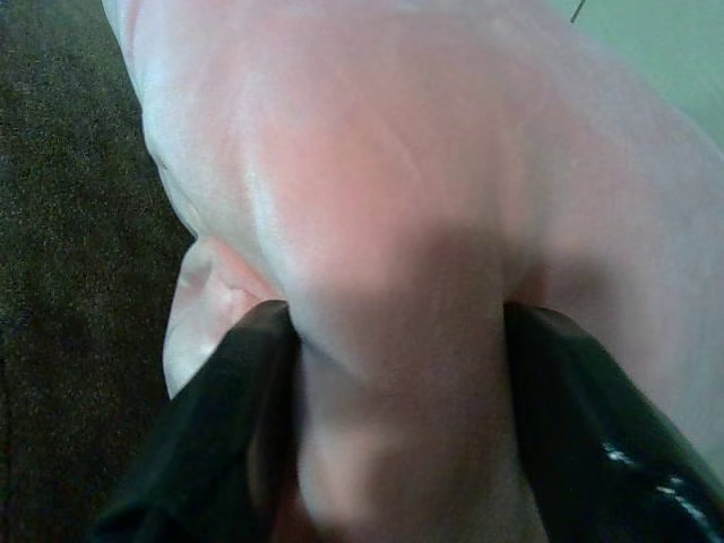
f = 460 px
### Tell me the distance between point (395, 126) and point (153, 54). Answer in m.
~0.070 m

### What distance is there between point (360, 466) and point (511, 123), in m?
~0.073 m

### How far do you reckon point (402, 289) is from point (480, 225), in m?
~0.020 m

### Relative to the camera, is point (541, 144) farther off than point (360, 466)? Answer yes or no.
yes

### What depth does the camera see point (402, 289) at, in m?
~0.076 m

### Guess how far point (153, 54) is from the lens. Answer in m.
~0.112 m

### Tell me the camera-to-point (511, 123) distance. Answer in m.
~0.096 m

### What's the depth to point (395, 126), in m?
~0.082 m

